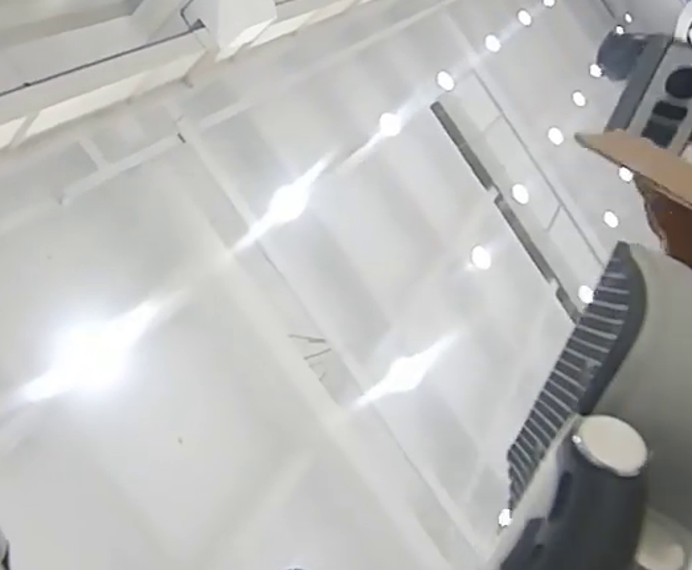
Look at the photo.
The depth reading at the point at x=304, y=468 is 447 centimeters.
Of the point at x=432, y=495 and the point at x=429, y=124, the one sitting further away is the point at x=429, y=124.
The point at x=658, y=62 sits 37 centimeters from the camera.
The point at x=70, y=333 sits 391 centimeters from the camera.
